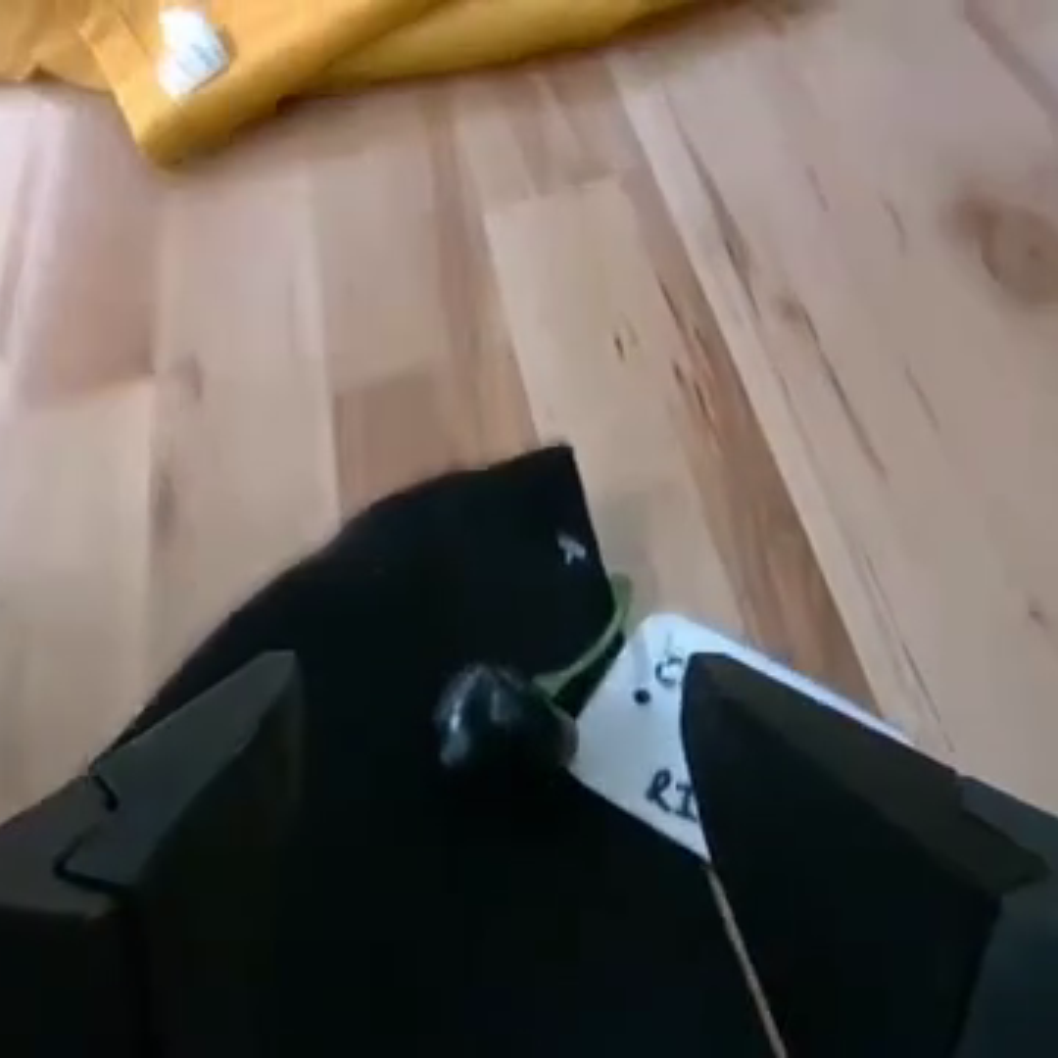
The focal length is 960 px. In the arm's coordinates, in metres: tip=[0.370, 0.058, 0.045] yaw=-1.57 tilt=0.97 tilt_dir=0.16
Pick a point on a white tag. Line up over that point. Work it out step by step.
White tag: at (630, 759)
Where the gripper would land: (564, 841)
Gap right in the picture ≈ 0.012 m
Gap up in the picture ≈ 0.013 m
Picture right, in the arm's axes = (cos(yaw), sin(yaw)) = (cos(-1.57), sin(-1.57)) = (0.001, -1.000)
Picture up, in the arm's axes = (-sin(yaw), cos(yaw)) = (1.000, 0.001)
Move = gap right · picture right + gap up · picture up = 0.012 · (0.001, -1.000) + 0.013 · (1.000, 0.001) = (0.013, -0.012) m
Target = tip + move = (0.370, 0.058) + (0.013, -0.012) = (0.383, 0.046) m
Length of the move = √(0.013² + (-0.012)²) = 0.018 m
Lined up already (within 0.02 m)? 0.018 < 0.02, so yes
